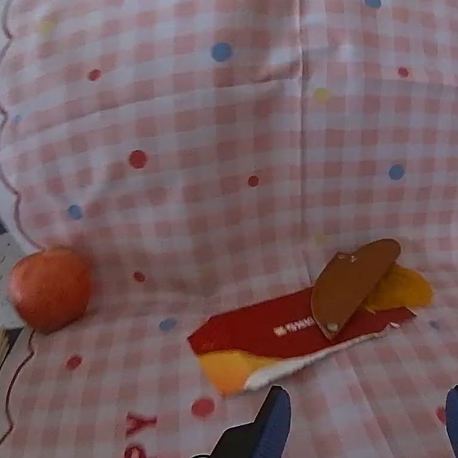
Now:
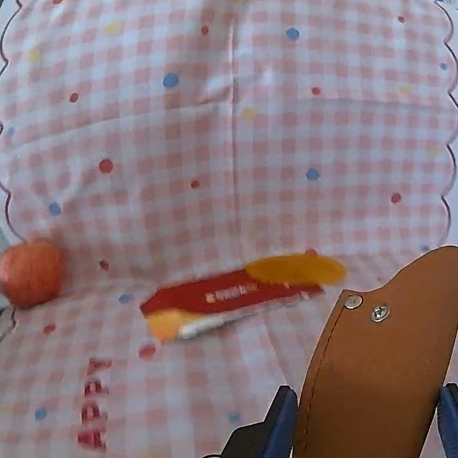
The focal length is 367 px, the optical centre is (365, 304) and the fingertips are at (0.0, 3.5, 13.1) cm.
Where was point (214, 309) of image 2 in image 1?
[286, 348]
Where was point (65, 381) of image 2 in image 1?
[98, 439]
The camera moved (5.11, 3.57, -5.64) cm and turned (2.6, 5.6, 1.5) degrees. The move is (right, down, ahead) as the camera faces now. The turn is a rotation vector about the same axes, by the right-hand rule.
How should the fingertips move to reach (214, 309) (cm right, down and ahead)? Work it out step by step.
Match in image 1: (286, 348)
Lens distortion: small
Without the rotation = (286, 348) rotated by (-2.6, -5.6, -1.5) degrees = (248, 369)
Parallax in y = 369 - 309 = 60 px
Pixels from centre = 369 - 304 = 65 px
Depth = (focal length * move down - pixels from centre * move ahead) / parallax = (367 * 3.57 - 65 * (-5.64)) / 60 = (1310.19 - (-366.6)) / 60 = 1676.79 / 60 = 27.9 cm
Right of the camera: about -12.3 cm
Down from the camera: about 0.4 cm
Offset = (right, down, depth) - fingertips = (-12.3, 0.4, 27.9) - (0.0, 3.5, 13.1) = (-12.3, -3.1, 14.8) cm
If I closed now, would that point be between the fingertips? no
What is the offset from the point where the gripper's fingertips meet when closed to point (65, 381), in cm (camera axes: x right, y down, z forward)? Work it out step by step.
Match in image 1: (98, 439)
Lens distortion: too large to triangulate
Depth by eye: about 20.1 cm
Right of the camera: about -22.4 cm
Down from the camera: about 5.7 cm
Offset = (right, down, depth) - fingertips = (-22.4, 5.7, 20.1) - (0.0, 3.5, 13.1) = (-22.4, 2.2, 7.0) cm
If I closed now, would that point be between the fingertips? no
